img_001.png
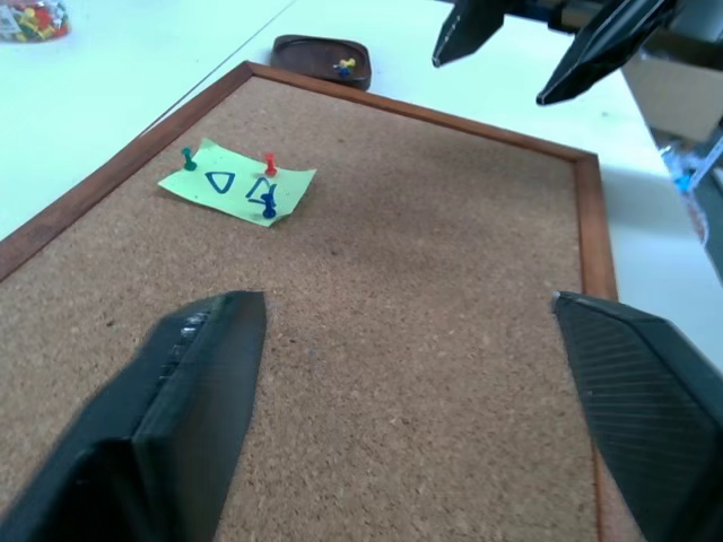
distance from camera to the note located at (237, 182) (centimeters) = 26
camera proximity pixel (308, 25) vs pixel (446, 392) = pixel (446, 392)
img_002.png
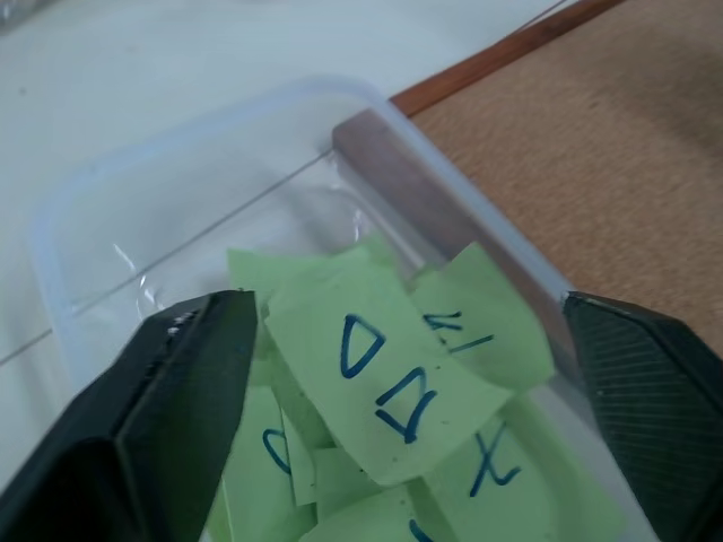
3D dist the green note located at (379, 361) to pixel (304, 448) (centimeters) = 4
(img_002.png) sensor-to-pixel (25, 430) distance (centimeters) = 16
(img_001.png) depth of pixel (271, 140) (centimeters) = 30
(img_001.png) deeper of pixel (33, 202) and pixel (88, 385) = pixel (33, 202)
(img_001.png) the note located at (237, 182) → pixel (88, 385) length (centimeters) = 14
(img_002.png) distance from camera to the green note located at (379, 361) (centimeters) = 15
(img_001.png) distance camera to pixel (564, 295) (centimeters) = 10
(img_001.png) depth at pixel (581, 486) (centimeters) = 16
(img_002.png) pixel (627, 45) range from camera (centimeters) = 28
